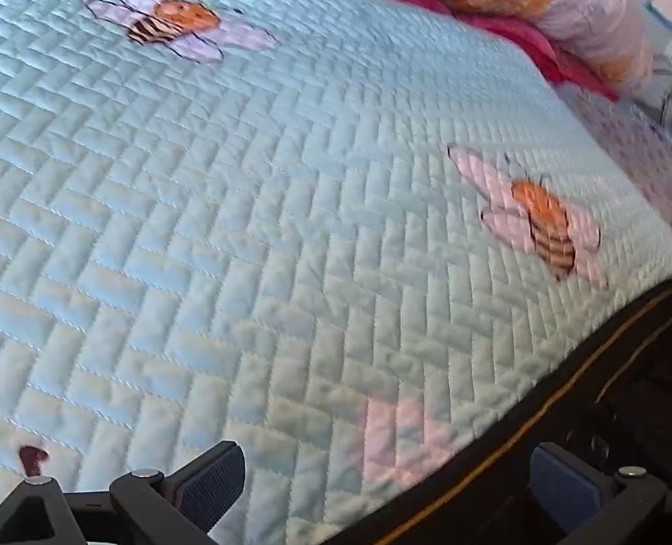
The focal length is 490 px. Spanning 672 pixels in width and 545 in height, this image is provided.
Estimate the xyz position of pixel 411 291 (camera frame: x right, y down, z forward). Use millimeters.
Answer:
(40, 10, 259)

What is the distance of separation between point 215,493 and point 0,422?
84 mm

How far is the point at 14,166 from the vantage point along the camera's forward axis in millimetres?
189

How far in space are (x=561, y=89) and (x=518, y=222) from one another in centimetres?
61.9

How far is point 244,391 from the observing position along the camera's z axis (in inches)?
7.11

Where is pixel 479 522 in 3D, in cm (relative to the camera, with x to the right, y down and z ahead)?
(5.9, 10.4, 17.9)

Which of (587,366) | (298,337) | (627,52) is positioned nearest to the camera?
(298,337)

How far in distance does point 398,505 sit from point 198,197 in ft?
0.542

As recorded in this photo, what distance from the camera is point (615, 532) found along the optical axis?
63 millimetres

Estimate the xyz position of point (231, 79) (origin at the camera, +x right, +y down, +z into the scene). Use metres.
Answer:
(-0.070, -0.129, 0.302)

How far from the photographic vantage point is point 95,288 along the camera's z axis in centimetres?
17.8

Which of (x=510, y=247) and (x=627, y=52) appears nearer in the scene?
(x=510, y=247)

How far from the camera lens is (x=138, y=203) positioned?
0.690 ft

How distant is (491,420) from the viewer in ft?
0.748

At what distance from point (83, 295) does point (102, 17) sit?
233mm

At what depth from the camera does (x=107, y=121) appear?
0.232 m

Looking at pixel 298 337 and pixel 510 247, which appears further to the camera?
pixel 510 247

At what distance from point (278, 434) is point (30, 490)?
106 millimetres

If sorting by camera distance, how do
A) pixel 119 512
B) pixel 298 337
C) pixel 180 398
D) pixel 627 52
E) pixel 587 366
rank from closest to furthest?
pixel 119 512 < pixel 180 398 < pixel 298 337 < pixel 587 366 < pixel 627 52

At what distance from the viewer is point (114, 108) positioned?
240mm

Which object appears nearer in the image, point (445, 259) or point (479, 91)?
point (445, 259)

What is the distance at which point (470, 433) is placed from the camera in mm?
218

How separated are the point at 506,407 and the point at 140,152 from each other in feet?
0.755
